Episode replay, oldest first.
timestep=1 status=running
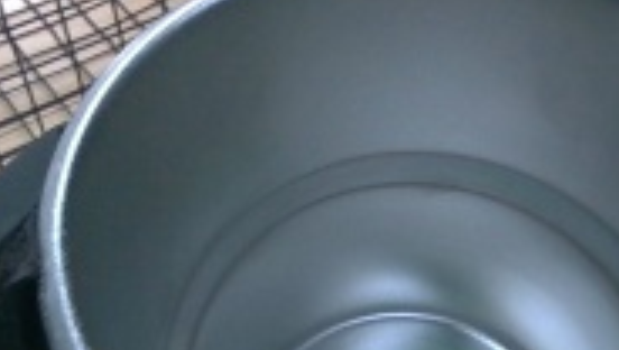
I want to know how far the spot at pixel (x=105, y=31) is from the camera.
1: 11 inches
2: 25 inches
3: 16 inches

1

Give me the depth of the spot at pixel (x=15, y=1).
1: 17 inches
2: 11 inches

2

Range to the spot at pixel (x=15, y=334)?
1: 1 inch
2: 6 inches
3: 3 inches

3

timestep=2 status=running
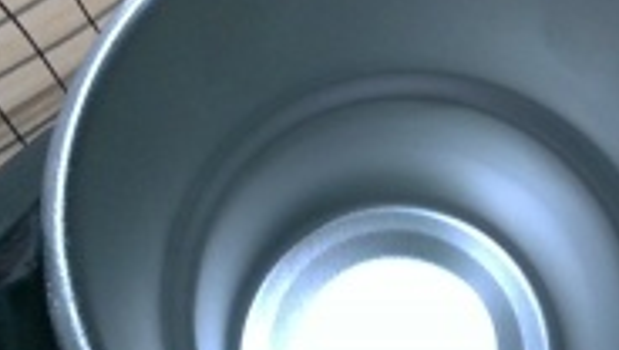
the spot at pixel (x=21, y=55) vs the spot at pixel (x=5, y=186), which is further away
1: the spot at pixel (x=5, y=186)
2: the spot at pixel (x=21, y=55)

2

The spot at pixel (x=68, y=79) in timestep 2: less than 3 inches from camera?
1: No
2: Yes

1

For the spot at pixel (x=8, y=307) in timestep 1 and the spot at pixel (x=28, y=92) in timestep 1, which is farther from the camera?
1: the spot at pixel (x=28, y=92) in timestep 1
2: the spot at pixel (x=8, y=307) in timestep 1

1

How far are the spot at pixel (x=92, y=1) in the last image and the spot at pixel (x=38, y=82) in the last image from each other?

1 inch.

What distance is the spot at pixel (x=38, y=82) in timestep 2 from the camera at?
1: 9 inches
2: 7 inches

2

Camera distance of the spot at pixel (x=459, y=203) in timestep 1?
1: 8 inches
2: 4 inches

2

